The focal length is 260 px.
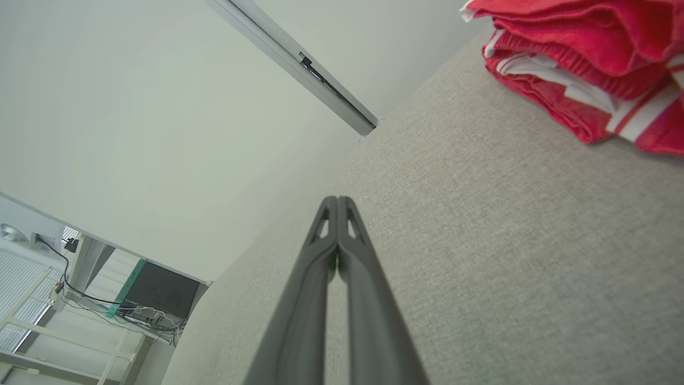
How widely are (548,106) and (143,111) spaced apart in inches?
33.77

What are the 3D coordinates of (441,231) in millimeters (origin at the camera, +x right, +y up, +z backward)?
(76, -32, -197)

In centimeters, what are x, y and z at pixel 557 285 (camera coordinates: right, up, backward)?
(11.0, -4.9, -13.0)

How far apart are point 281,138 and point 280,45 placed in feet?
0.785

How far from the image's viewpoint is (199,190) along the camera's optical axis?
86.5 cm

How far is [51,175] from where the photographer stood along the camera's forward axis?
32.32 inches

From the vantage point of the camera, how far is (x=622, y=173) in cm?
13.3

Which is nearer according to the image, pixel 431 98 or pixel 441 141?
pixel 441 141

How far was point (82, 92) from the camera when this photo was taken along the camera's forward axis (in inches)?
25.82

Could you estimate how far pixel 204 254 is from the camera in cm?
108.1

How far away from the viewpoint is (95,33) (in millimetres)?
572

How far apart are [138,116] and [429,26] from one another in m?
0.770

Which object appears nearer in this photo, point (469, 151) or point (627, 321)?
point (627, 321)

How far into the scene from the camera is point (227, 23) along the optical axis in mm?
569

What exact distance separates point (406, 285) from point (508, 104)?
6.75 inches

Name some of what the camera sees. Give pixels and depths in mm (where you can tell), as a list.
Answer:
- dark box (160, 291)
- garment (582, 59): 120 mm

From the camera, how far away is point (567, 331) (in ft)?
0.387
